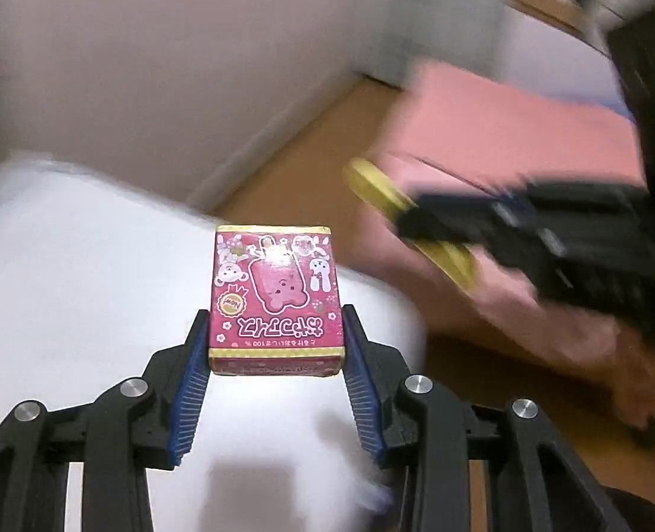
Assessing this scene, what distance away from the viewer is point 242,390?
21.5cm

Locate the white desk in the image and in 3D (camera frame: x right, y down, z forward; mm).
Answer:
(32, 318), at (-217, 46, 206)

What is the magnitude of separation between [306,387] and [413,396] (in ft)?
0.509

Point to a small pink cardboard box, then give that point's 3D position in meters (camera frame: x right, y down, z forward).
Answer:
(274,299), at (-0.017, 0.011, 0.120)

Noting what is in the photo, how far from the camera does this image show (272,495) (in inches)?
6.76

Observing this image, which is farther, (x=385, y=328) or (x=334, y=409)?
(x=385, y=328)

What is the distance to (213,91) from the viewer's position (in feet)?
3.173

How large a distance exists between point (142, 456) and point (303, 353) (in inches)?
2.30

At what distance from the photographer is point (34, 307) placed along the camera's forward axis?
21.3 cm

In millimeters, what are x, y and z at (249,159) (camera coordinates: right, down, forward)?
(-311, -431, 1408)

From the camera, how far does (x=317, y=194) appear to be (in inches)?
59.47

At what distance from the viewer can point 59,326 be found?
0.210m

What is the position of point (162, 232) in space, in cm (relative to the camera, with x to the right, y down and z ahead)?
(-14.5, -2.9, 30.0)

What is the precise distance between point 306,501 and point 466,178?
87.2cm

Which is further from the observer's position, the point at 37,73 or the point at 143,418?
the point at 37,73

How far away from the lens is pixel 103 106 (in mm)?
597

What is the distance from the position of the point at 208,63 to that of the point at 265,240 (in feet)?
3.229

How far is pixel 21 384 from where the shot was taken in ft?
0.558

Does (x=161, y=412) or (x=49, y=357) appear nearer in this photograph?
(x=161, y=412)
